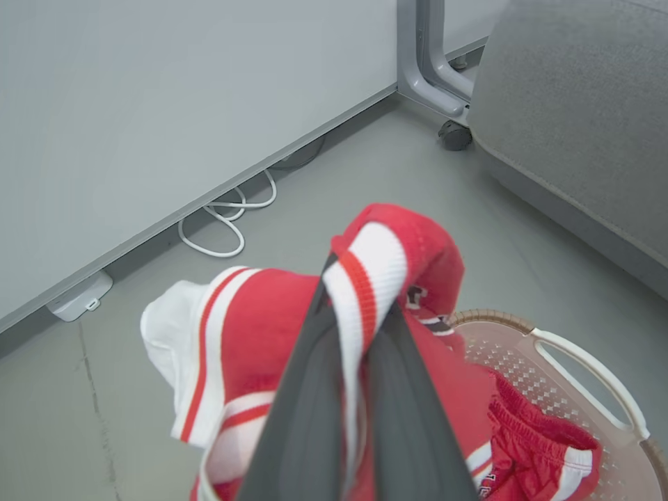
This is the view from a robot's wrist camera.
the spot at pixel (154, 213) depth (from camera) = 55 centimeters
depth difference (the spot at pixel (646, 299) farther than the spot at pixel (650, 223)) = 10 centimeters
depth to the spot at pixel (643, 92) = 28 centimeters
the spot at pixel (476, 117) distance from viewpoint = 48 centimeters
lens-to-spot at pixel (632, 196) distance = 33 centimeters
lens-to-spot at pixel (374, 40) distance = 58 centimeters
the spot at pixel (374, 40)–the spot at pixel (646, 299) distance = 60 centimeters
